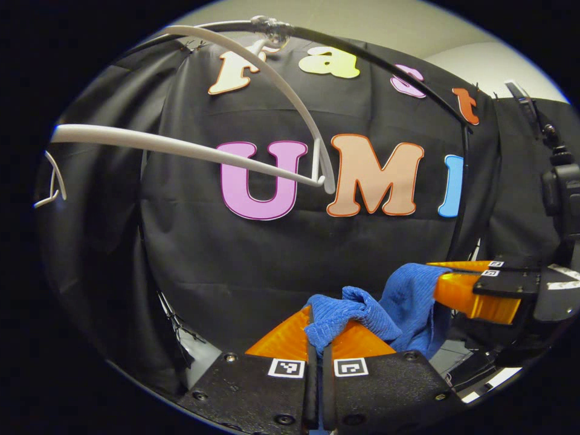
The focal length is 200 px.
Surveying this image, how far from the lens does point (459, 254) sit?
0.545 meters

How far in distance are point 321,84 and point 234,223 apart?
2.008 feet

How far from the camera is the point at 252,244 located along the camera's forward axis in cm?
62.0

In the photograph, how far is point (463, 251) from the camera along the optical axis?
54.1cm

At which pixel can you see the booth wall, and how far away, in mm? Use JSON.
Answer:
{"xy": [295, 254], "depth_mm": 617}

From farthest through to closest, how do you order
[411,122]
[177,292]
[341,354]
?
1. [177,292]
2. [411,122]
3. [341,354]

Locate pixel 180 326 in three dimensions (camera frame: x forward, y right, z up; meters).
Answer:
(0.741, -0.605, -0.630)

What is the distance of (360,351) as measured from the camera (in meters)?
0.071

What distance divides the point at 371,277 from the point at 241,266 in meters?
0.464

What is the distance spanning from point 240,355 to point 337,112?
66.4 cm

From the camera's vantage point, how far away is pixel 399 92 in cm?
49.3

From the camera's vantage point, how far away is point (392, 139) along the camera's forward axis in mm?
521

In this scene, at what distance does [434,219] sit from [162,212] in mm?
1015

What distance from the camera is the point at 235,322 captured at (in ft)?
2.209

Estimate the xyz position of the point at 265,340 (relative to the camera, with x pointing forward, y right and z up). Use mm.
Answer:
(87, -17, -77)

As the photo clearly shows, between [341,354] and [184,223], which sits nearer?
[341,354]

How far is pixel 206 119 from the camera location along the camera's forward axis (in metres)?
0.563

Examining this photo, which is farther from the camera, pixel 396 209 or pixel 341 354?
pixel 396 209
